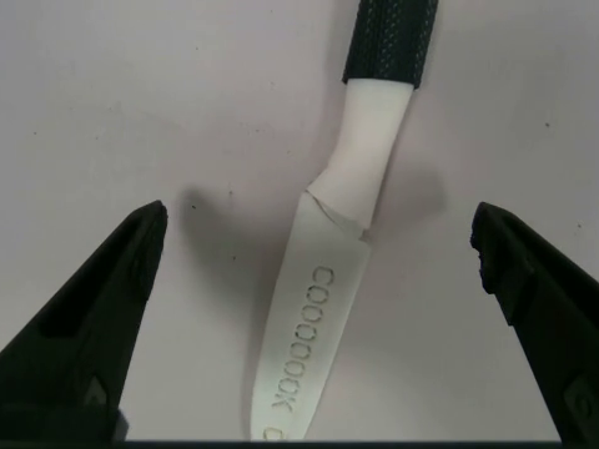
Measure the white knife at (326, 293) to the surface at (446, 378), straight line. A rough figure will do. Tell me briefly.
They're about 55 mm apart.
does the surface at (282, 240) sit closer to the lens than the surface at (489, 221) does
no
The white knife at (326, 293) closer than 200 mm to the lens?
yes
